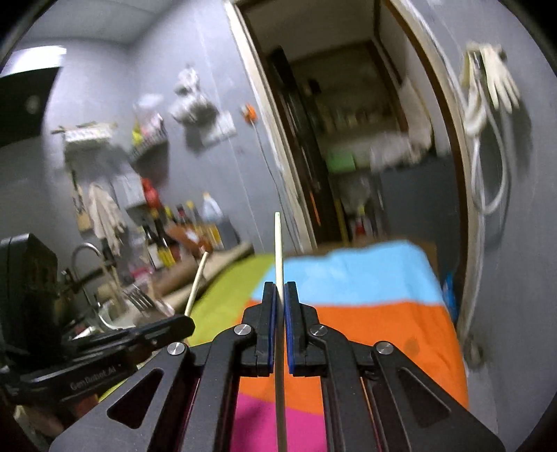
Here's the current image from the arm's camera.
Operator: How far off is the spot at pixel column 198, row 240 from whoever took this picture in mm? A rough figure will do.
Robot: The camera sees the spot at pixel column 198, row 240 at a depth of 859 mm.
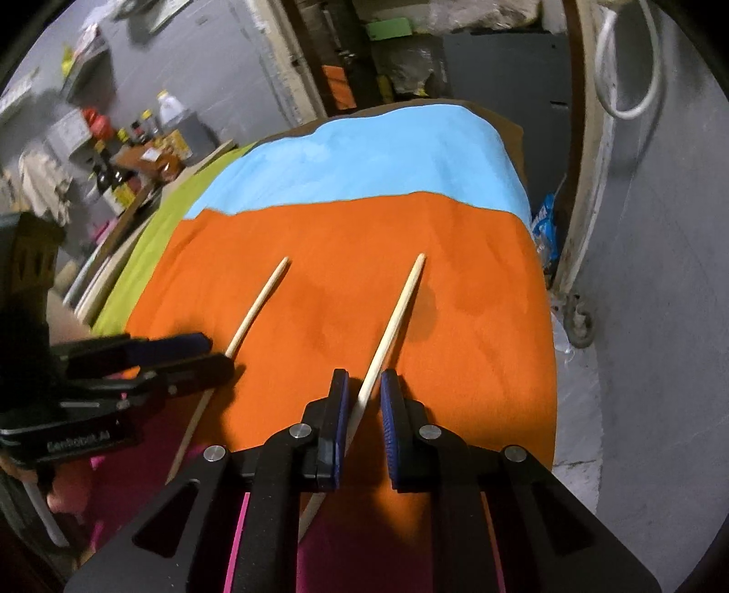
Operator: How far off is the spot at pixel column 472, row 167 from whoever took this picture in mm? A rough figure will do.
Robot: The camera sees the spot at pixel column 472, row 167 at a depth of 186 mm.
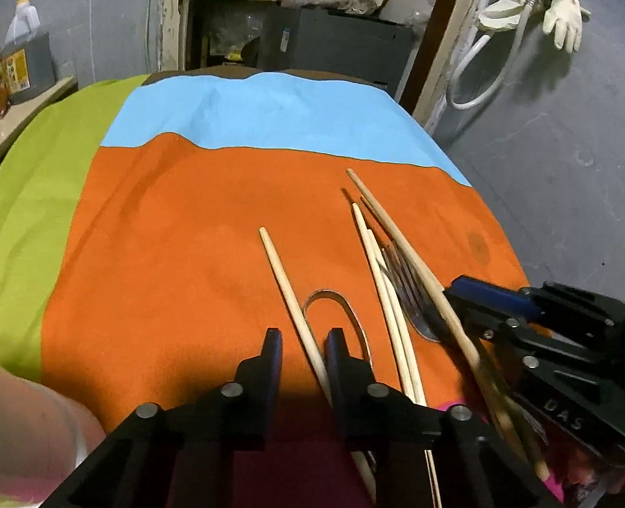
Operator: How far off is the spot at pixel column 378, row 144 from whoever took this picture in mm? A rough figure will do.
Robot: The camera sees the spot at pixel column 378, row 144 at a depth of 243 mm.
